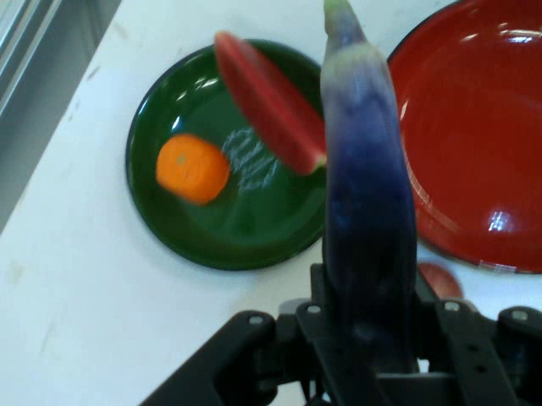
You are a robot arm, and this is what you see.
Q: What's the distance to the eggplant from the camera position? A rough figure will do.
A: 6 in
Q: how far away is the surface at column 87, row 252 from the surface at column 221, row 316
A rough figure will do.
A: 6 in
